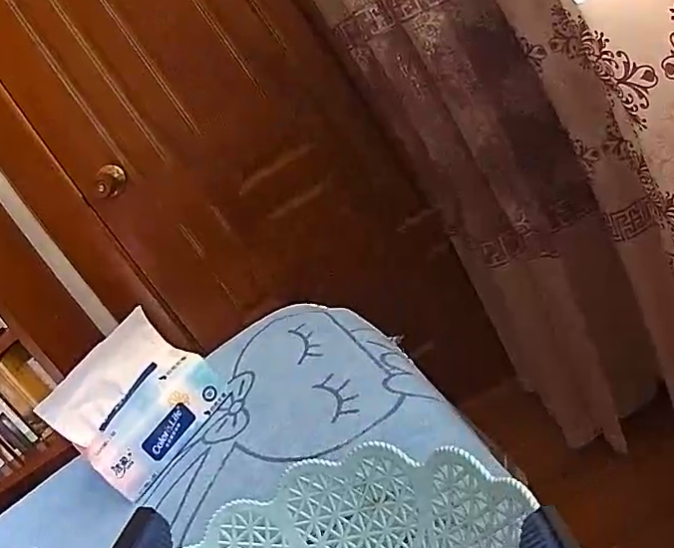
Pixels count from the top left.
### Find the distance between the spot at 570,112 and the camera.
[A] 1.0 feet
[B] 2.5 feet
[C] 4.1 feet
[D] 1.6 feet
B

### how far apart the spot at 446,96 and the spot at 23,402
[A] 3.6 feet
[B] 1.8 feet
[C] 0.4 feet
[D] 0.9 feet
A

### Say how much deeper the spot at 429,231 sits than the spot at 535,379.
[A] 1.0 feet
[B] 0.6 feet
A

### Is the spot at 23,402 more than 2 feet from where the picture was taken?
[A] Yes
[B] No
A

### What's the depth of the spot at 146,282 in this frame?
[A] 2.8 feet
[B] 4.5 feet
B

### Need depth of the spot at 446,96 from the camera.
[A] 2.7 feet
[B] 0.7 feet
[C] 5.3 feet
[D] 1.4 feet
A

### Say the depth of the spot at 511,430.
[A] 4.1 feet
[B] 2.4 feet
A

### Can you measure the spot at 146,282 to the spot at 535,379?
[A] 0.7 feet
[B] 2.9 feet
[C] 1.4 feet
[D] 5.8 feet
B

